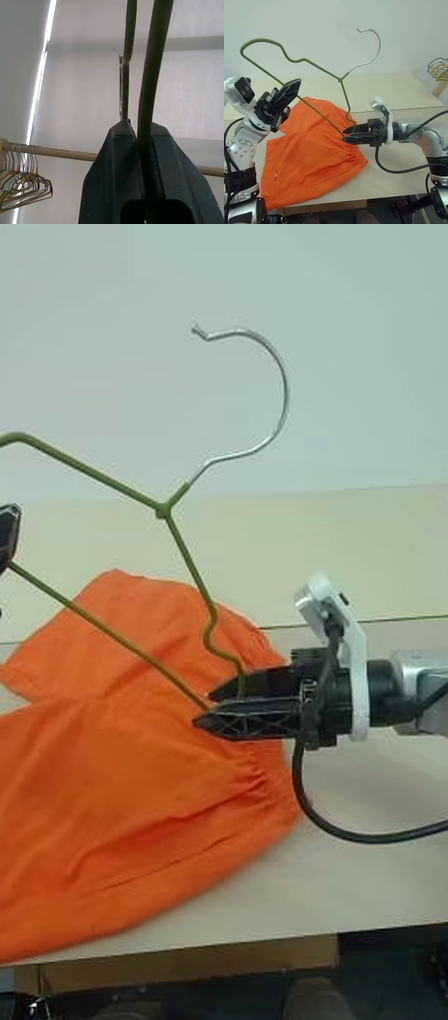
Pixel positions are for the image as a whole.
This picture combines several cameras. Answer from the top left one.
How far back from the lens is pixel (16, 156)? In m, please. 0.819 m
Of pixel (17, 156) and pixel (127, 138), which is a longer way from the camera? pixel (17, 156)
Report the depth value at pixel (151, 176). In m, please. 0.066 m
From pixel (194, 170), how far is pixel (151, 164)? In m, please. 0.012 m
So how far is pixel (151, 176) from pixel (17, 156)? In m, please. 0.827 m
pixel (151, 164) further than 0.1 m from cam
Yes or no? no
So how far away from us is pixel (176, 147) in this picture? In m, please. 0.073 m
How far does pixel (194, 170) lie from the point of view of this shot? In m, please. 0.069 m
